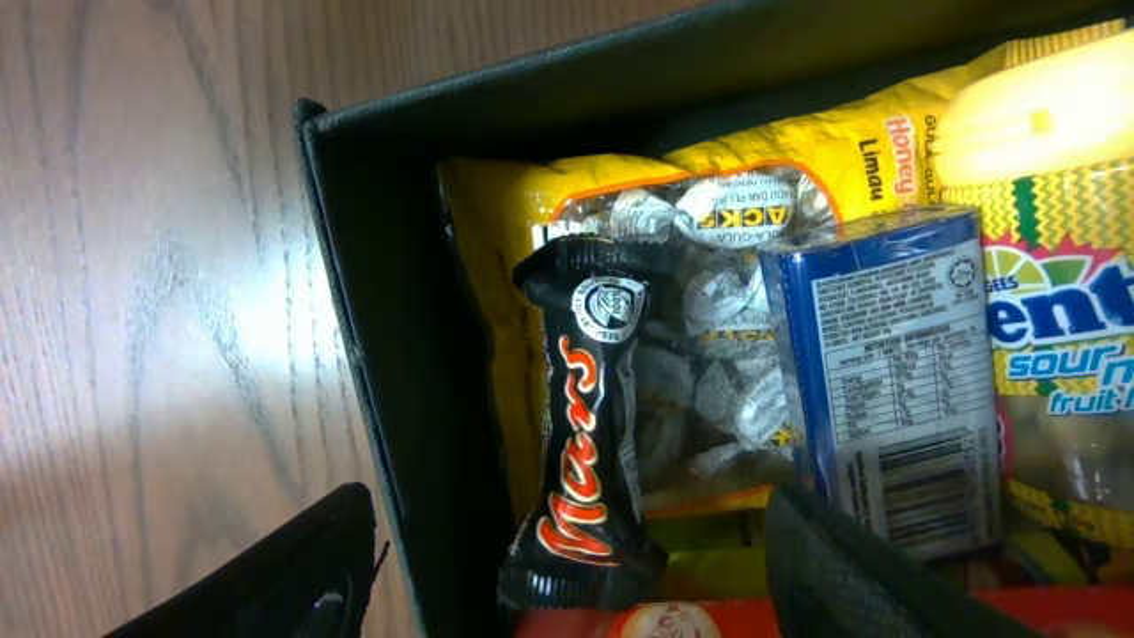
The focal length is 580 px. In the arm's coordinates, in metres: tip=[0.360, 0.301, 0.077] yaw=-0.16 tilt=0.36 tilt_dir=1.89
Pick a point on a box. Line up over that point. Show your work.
Box: at (734, 64)
Where the gripper would land: (584, 464)
Offset right in the picture ≈ 0.029 m
Offset up in the picture ≈ 0.083 m
Picture right, in the arm's axes = (cos(yaw), sin(yaw)) = (cos(-0.16), sin(-0.16)) = (0.987, -0.159)
Picture up, in the arm's axes = (-sin(yaw), cos(yaw)) = (0.159, 0.987)
Move = offset right × picture right + offset up × picture up = 0.029 × (0.987, -0.159) + 0.083 × (0.159, 0.987) = (0.042, 0.077) m
Target = tip + move = (0.360, 0.301) + (0.042, 0.077) = (0.402, 0.378) m
Distance to move = √(0.042² + 0.077²) = 0.088 m
Lined up before the move (within 0.02 m)? 0.088 ≥ 0.02, so no
